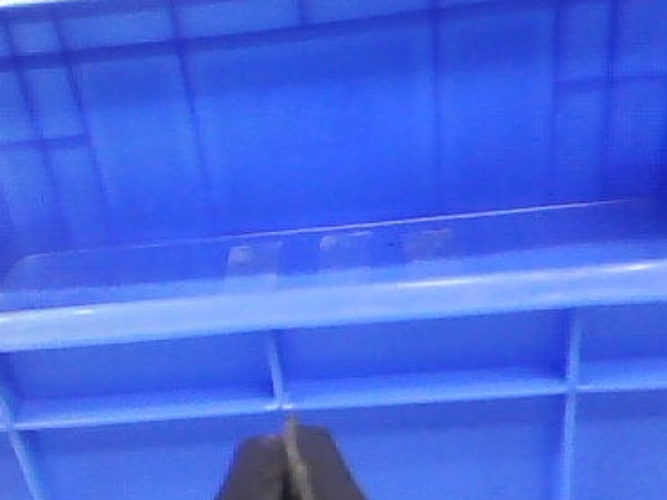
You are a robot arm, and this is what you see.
> Estimate depth: the spot at [4, 342]. (in cm) A rough figure will do.
20
> So how far away from us is the spot at [193, 373] in this picture? (in cm) A rough figure will do.
21
> For this image, determine the depth of the spot at [279, 389]. (in cm) A rough figure will do.
20
> Quick one: depth of the spot at [295, 470]? (in cm) A rough figure will do.
10
